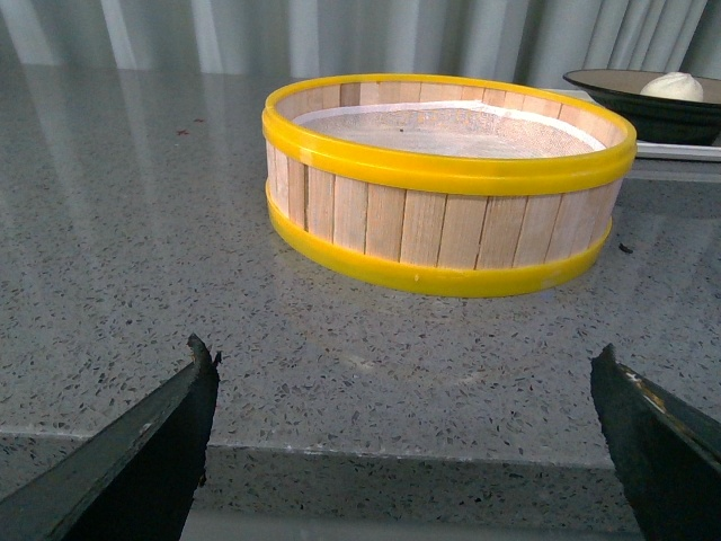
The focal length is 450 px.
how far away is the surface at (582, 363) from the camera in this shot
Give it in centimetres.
18.3 cm
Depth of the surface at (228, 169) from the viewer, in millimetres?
357 mm
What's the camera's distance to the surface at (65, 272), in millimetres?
223 mm
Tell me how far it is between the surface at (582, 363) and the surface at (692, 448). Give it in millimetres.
117 mm
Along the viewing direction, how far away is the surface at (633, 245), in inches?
10.8 in
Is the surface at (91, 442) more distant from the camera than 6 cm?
yes
